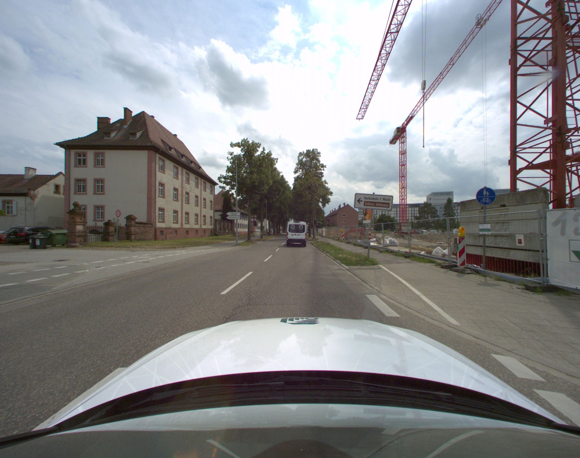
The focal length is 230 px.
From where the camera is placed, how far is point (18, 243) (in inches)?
913

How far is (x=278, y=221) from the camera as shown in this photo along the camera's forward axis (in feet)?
252

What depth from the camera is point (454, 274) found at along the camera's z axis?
7.68 m

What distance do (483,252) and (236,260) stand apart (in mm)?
11475

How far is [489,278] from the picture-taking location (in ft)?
22.9

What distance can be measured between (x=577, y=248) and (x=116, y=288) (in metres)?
11.2

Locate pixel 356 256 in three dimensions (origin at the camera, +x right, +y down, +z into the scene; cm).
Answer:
(376, 152, 1302)

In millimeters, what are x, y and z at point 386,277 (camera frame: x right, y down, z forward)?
(3190, 1584, 7611)

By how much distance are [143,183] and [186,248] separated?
14.5 meters

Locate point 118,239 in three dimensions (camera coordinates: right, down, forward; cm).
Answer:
(-1748, 109, 2434)

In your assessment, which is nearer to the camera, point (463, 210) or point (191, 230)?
point (463, 210)

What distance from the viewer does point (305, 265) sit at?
10.4 meters

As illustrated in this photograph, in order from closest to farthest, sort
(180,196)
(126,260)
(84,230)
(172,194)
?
(126,260) < (84,230) < (172,194) < (180,196)

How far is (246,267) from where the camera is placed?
9756mm

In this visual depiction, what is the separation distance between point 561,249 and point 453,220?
3631 mm

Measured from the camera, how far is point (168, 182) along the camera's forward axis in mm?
33301

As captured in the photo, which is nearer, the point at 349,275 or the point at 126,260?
the point at 349,275

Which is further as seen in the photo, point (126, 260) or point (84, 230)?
point (84, 230)

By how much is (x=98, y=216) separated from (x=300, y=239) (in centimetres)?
2677

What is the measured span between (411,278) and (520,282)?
2573mm

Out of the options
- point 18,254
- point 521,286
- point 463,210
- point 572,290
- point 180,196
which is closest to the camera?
point 572,290

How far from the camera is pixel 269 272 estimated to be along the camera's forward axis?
8.75 m

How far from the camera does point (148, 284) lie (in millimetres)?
6887
